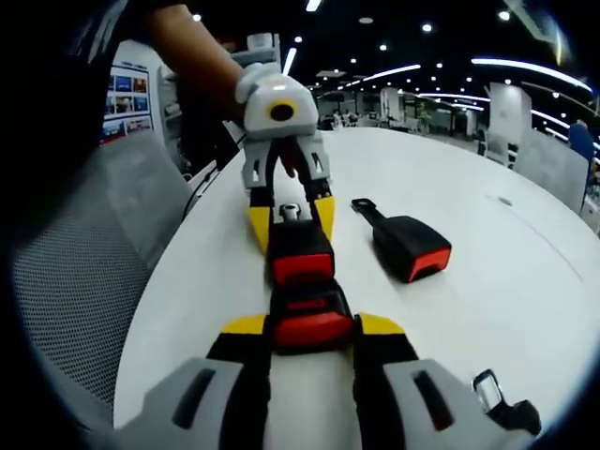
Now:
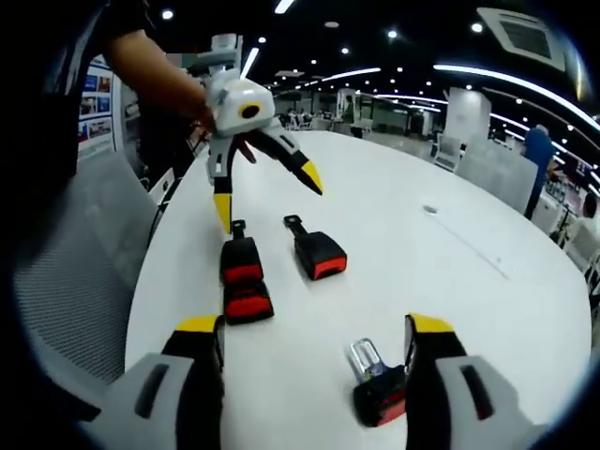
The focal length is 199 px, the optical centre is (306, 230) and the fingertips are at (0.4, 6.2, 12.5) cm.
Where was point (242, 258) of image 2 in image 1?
[302, 245]
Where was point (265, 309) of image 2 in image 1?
[344, 332]
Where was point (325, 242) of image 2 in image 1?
[419, 228]
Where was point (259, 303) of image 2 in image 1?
[335, 321]
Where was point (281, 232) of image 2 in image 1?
[351, 218]
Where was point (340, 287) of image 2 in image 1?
[443, 292]
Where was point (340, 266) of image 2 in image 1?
[442, 262]
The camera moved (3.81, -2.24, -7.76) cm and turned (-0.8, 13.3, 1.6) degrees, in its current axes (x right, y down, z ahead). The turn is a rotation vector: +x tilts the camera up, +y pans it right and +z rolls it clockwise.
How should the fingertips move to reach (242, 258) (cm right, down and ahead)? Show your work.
Match in image 1: (302, 245)
Lens distortion: too large to triangulate
Estimated depth ≈ 22.1 cm
Right of the camera ≈ -7.4 cm
Down from the camera ≈ 3.3 cm
From the fingertips = (right, down, depth) − fingertips = (-7.4, 3.3, 22.1) − (0.4, 6.2, 12.5) = (-7.8, -2.9, 9.6) cm
Between the fingers? no
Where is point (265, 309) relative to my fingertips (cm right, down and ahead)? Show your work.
Match in image 1: (344, 332)
Lens distortion: too large to triangulate
Estimated depth ≈ 17.9 cm
Right of the camera ≈ -3.9 cm
Down from the camera ≈ 7.7 cm
From the fingertips = (right, down, depth) − fingertips = (-3.9, 7.7, 17.9) − (0.4, 6.2, 12.5) = (-4.3, 1.5, 5.4) cm
Between the fingers? no
